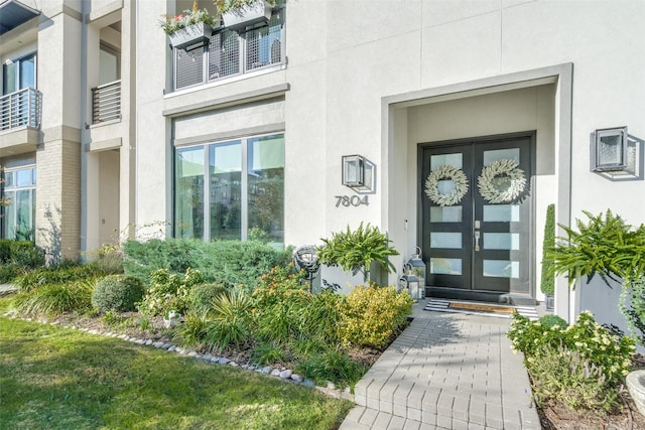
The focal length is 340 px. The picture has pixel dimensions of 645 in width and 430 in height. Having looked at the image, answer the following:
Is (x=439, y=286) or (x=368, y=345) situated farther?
(x=439, y=286)

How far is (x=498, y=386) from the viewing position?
3.18 metres

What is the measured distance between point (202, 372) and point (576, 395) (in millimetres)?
3585

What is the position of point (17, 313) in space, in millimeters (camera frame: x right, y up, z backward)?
(-5450, -1766, -6062)

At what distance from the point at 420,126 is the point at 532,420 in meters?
5.23

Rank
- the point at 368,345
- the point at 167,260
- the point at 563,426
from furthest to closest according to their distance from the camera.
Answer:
the point at 167,260 > the point at 368,345 > the point at 563,426

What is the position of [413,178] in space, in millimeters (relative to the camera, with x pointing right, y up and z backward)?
(1804, 718, -6707)

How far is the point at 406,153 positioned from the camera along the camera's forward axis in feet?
21.9

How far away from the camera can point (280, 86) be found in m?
6.68

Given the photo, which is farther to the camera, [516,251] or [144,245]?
[144,245]

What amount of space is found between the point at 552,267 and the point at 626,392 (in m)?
1.29

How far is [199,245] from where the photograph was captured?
683cm

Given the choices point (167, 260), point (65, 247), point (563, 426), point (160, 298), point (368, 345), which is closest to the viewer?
point (563, 426)

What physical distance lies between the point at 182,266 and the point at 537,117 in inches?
285

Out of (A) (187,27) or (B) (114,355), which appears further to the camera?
(A) (187,27)

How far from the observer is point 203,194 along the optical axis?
7.87m

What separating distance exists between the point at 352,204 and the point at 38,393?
4482 millimetres

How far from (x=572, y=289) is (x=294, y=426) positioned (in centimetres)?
358

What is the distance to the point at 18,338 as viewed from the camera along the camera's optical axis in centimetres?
485

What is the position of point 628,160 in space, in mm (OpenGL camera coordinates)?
(3522, 627, -3904)

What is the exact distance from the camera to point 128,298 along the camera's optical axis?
5.98m

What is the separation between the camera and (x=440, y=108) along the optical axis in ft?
21.3

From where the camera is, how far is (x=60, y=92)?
9.67 metres
